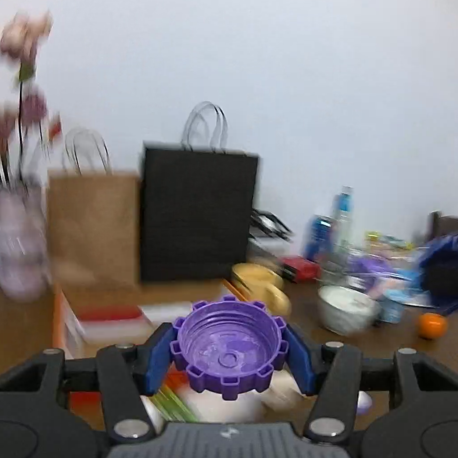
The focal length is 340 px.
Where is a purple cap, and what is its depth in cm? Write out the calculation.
Location: (228, 346)
Edge pixels: (178, 336), (284, 359)
Span in pixels = sqrt((284 - 178)^2 + (359 - 336)^2) = 108 px
True span ≈ 4.6 cm
Depth = focal length * true span / span in pixels = 340 * 4.6 / 108 = 14.5 cm
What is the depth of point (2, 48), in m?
0.305
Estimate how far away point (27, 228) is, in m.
0.586
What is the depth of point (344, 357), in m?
0.095
